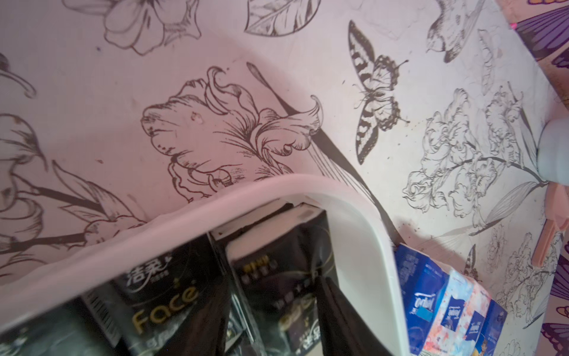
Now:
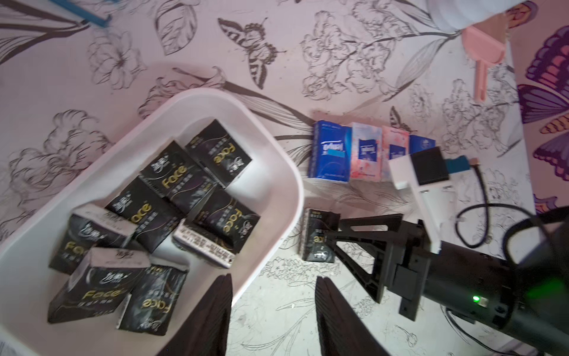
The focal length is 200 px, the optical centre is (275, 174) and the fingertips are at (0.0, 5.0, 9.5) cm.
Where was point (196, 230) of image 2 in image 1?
out of view
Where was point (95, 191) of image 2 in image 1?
out of view
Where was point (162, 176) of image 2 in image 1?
[138, 304]
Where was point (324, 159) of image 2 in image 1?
[409, 320]
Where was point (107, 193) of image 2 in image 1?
out of view
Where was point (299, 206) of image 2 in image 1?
out of view
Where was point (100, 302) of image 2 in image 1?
out of view
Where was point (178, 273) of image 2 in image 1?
out of view
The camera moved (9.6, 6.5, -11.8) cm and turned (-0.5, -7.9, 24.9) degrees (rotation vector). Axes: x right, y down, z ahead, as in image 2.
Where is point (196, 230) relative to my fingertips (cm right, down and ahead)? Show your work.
Same point in image 1: out of view, so can't triangulate
Depth ≈ 19.5 cm
Right of the camera ≈ -7.6 cm
Down from the camera ≈ 5.0 cm
Offset = (right, down, depth) − fingertips = (-7.6, 5.0, 19.5) − (0.0, 5.0, 9.5) = (-7.6, 0.0, 10.0) cm
If I closed now, would that point be between the fingertips? no
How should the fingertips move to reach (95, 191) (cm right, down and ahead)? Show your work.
Same point in image 1: out of view, so can't triangulate
Depth ≈ 18.2 cm
Right of the camera ≈ -16.3 cm
Down from the camera ≈ 1.4 cm
Offset = (right, down, depth) − fingertips = (-16.3, 1.4, 18.2) − (0.0, 5.0, 9.5) = (-16.3, -3.6, 8.7) cm
If I closed now, would that point be between the fingertips? no
